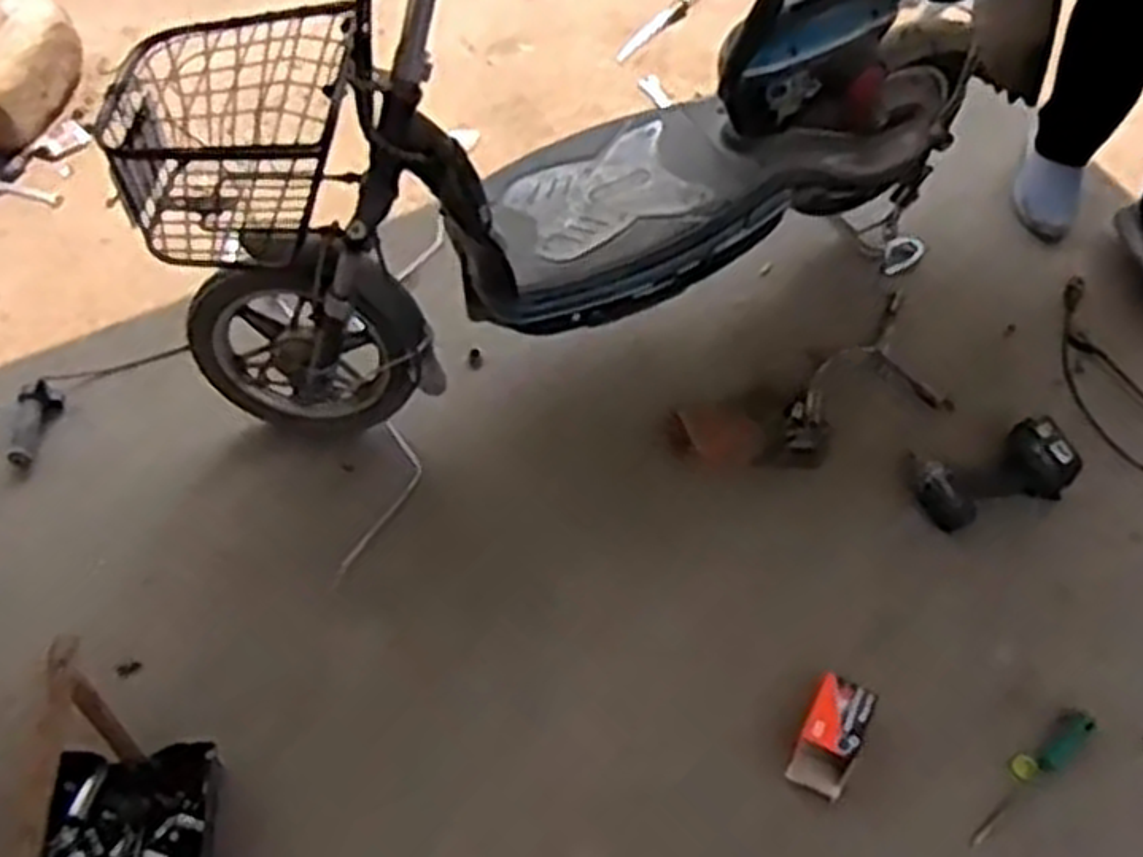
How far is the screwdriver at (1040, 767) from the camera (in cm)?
147.0
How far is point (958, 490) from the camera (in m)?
1.61
